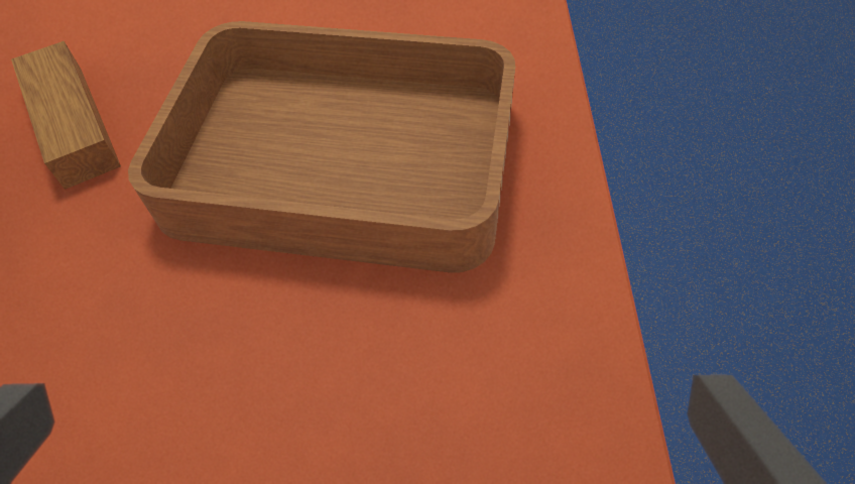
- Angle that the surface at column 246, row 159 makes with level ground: 0 degrees
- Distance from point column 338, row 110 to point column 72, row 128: 0.147 meters
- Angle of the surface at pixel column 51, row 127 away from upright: 90 degrees
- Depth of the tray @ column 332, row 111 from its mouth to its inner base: 0.030 meters
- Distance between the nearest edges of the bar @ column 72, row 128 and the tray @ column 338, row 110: 0.033 meters
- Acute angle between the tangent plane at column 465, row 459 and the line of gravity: 90 degrees
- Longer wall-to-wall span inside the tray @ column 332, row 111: 0.172 meters
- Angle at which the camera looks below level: 55 degrees
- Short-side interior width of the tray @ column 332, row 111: 0.122 meters
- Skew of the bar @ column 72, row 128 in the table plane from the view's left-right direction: 60 degrees
